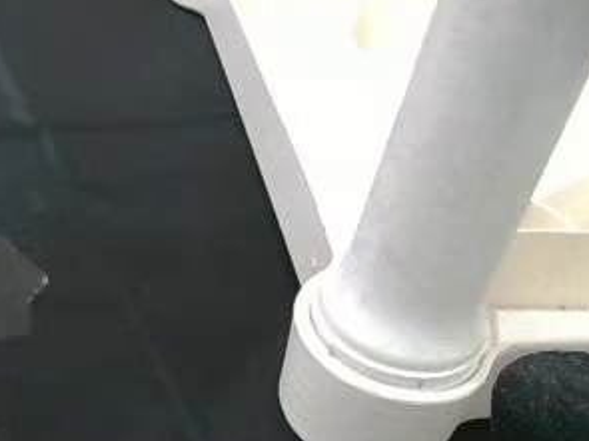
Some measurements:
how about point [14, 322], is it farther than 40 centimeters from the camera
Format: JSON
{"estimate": false}
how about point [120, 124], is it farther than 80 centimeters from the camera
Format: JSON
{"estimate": false}
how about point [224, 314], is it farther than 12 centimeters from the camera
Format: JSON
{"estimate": true}
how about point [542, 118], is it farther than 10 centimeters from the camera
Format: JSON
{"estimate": true}
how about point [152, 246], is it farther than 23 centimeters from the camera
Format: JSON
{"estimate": true}
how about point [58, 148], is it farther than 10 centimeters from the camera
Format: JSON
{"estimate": true}
